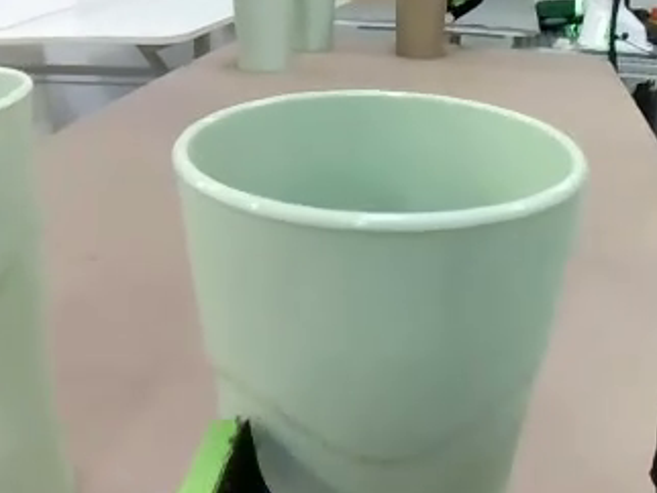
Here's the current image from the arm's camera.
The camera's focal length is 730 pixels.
Relative to the mint cup located at (374,353), the surface at (480,19) is further back by 195.0 cm.
In the real scene, the surface at (527,473) and the mint cup located at (374,353) are separated by 18.2 cm, point to point.
From the lens, the surface at (119,318) is about 39.4 cm away.
From the camera's viewpoint, the farther of the surface at (527,473) and the surface at (415,170) is the surface at (527,473).
The range from the camera to the surface at (76,172) is 61.1 cm.
From where the picture was taken, the surface at (415,441) is about 14.3 cm away.
